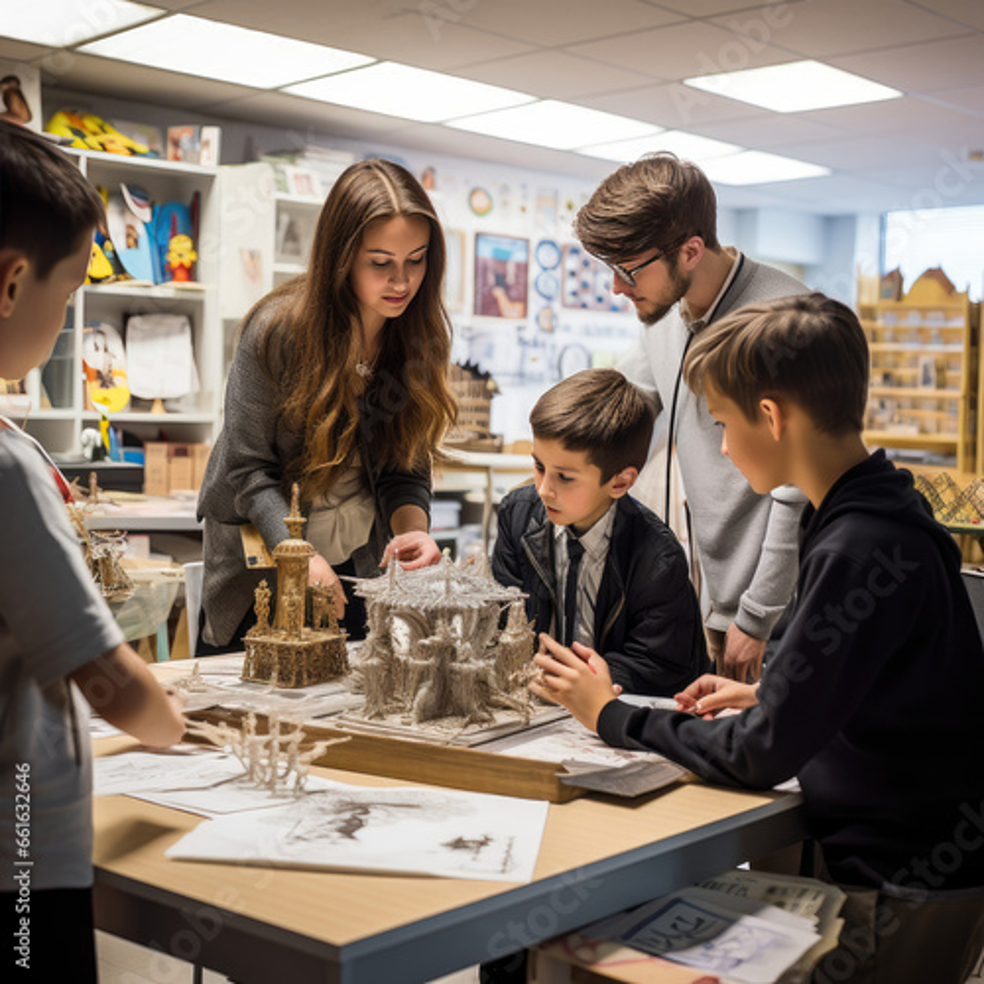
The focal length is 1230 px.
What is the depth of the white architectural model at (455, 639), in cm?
153.2
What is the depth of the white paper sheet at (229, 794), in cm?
129.2
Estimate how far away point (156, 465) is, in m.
5.727
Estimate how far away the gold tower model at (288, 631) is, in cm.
171.0
